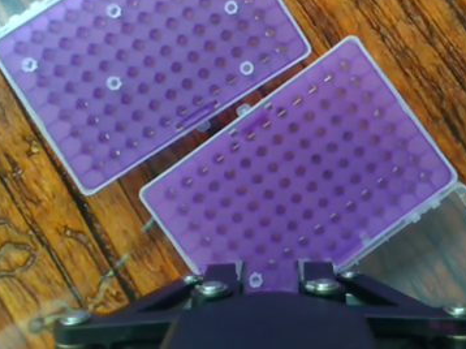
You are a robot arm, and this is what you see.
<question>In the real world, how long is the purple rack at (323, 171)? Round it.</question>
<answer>Approximately 12 cm.</answer>
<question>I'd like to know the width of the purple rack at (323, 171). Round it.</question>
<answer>Approximately 8 cm.</answer>
